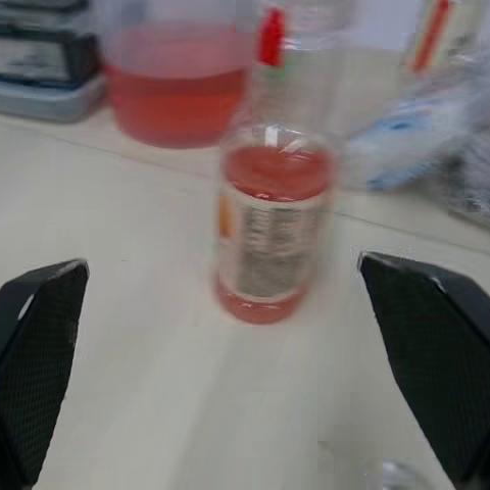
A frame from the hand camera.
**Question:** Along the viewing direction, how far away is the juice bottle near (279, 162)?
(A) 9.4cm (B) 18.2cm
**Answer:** B

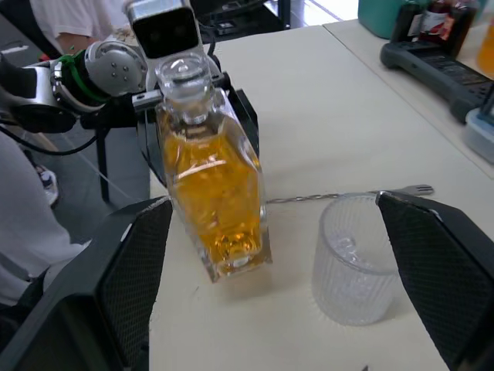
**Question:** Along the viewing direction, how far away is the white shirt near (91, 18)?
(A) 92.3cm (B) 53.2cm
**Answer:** A

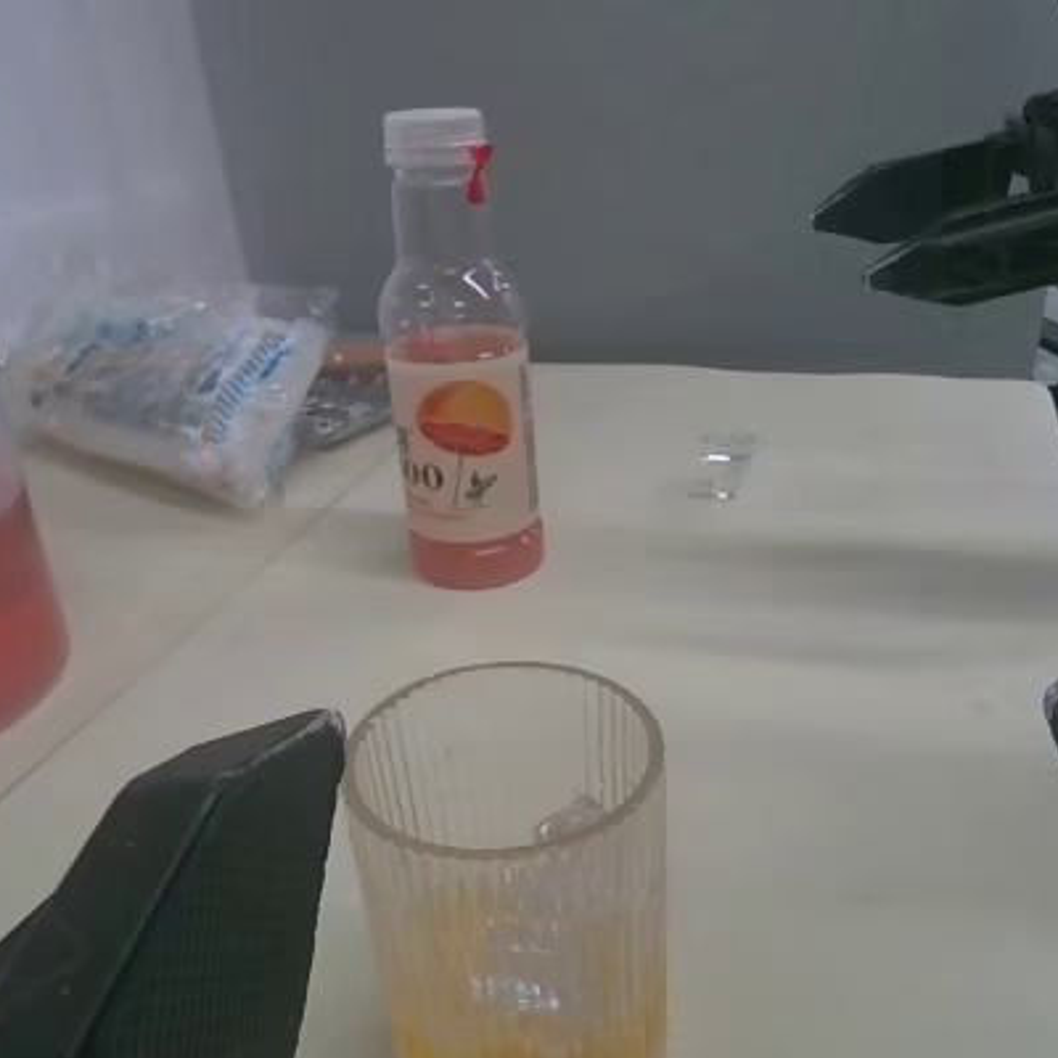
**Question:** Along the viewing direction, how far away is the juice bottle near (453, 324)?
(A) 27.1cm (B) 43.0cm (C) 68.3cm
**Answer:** B

